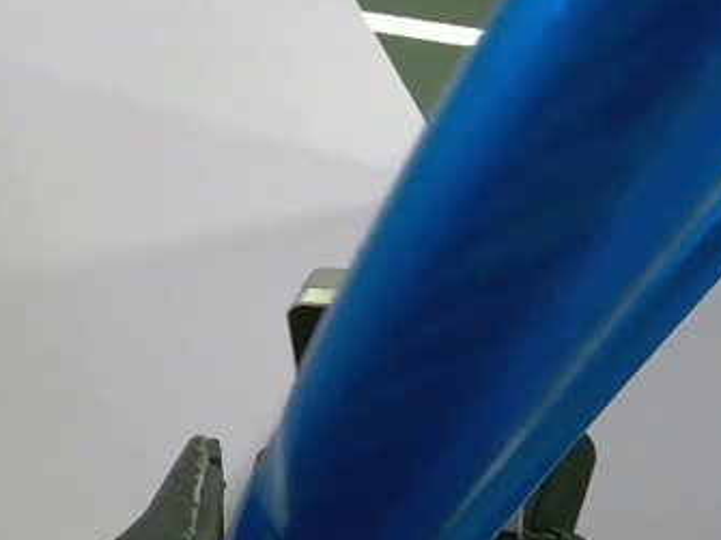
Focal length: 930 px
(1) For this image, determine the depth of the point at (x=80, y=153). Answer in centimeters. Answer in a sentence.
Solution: The distance between the lens and the point at (x=80, y=153) is 81.3 cm.
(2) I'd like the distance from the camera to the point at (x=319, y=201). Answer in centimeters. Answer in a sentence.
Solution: The image puts the point at (x=319, y=201) at a depth of 108.3 cm.
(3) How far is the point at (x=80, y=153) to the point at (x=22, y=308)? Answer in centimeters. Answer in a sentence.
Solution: The estimated distance from the point at (x=22, y=308) to the point at (x=80, y=153) is 14.8 cm.
